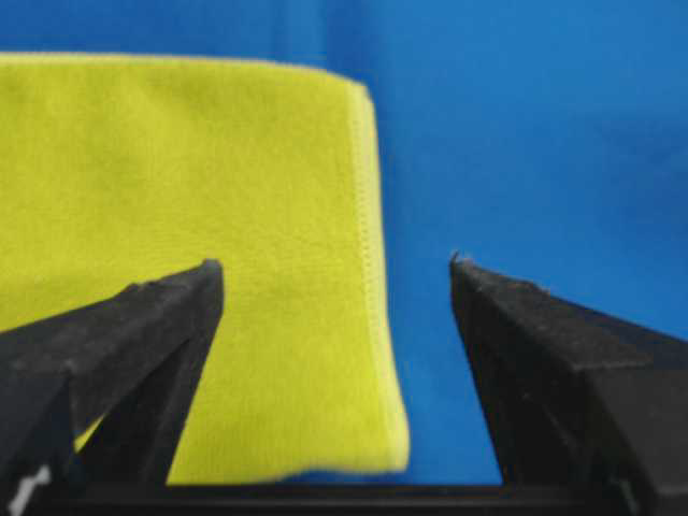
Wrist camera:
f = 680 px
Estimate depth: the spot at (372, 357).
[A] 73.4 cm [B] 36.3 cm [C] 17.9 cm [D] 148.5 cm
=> [C] 17.9 cm
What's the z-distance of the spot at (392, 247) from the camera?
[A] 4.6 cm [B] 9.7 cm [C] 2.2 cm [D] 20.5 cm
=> [D] 20.5 cm
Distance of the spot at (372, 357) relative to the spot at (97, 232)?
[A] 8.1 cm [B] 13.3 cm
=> [A] 8.1 cm
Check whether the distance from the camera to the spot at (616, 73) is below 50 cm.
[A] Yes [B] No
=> [A] Yes
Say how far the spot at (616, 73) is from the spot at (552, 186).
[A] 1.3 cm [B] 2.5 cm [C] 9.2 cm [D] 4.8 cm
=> [D] 4.8 cm
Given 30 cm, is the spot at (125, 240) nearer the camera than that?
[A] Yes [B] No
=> [A] Yes
